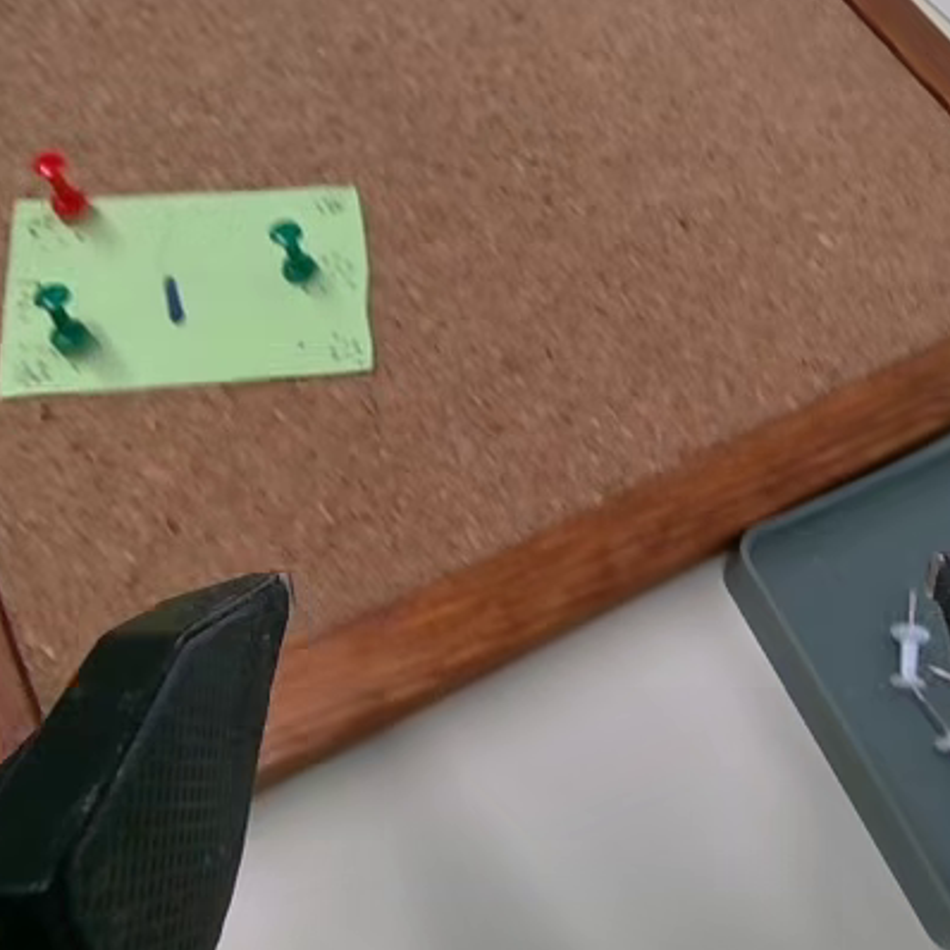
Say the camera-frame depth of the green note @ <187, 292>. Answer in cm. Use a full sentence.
Along the camera's viewing axis, the green note @ <187, 292> is 20.3 cm out.
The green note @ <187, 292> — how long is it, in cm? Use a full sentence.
From one end to the other, the green note @ <187, 292> is roughly 7.6 cm.
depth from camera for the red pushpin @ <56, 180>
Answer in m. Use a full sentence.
The red pushpin @ <56, 180> is at a depth of 0.196 m.
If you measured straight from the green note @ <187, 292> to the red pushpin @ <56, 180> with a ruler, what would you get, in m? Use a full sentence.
Measured in 3D, the distance from the green note @ <187, 292> to the red pushpin @ <56, 180> is 0.035 m.
